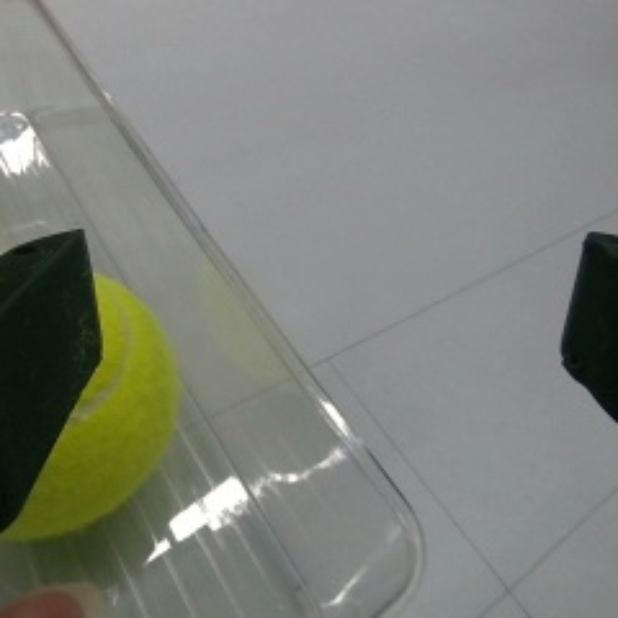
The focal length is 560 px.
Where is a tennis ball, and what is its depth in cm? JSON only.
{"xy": [117, 433], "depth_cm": 12.2}
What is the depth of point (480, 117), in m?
0.33
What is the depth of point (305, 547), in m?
0.16
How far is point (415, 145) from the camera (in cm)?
29.8
